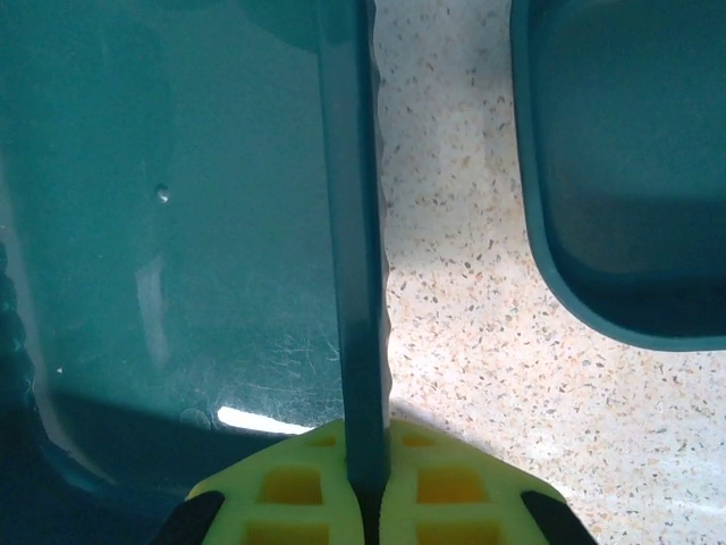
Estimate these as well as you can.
how far away is the spot at pixel [503, 150] from the spot at pixel [222, 461]
[millimetres]
Answer: 186 mm
what is distance of the spot at pixel [622, 246] to the camera
[millimetres]
Answer: 209 mm
depth from camera for the spot at pixel [407, 122]
[millimetres]
Answer: 223 mm
